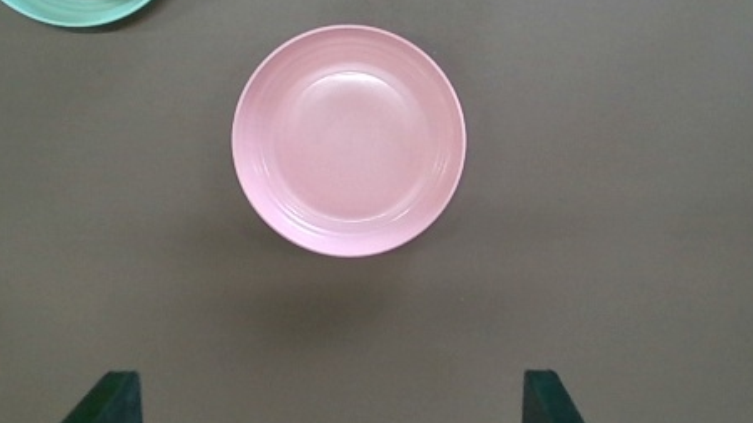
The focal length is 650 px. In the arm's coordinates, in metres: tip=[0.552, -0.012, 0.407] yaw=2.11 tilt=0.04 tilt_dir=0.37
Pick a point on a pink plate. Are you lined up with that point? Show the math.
Pink plate: at (348, 132)
Going straight down, the gripper lands at: (366, 153)
Gap right in the image: about -0.016 m
Gap up in the image: about 0.019 m
Image right, in the arm's axes = (cos(yaw), sin(yaw)) = (cos(2.11), sin(2.11)) = (-0.513, 0.858)
Image up, in the arm's axes = (-sin(yaw), cos(yaw)) = (-0.858, -0.513)
Move = gap right * image right + gap up * image up = -0.016 * (-0.513, 0.858) + 0.019 * (-0.858, -0.513) = (-0.008, -0.023) m
Target = tip + move = (0.552, -0.012) + (-0.008, -0.023) = (0.544, -0.035) m
Length of the move = sqrt((-0.008)^2 + (-0.023)^2) = 0.024 m
Lined up (within 0.02 m)? 0.024 >= 0.02, so no
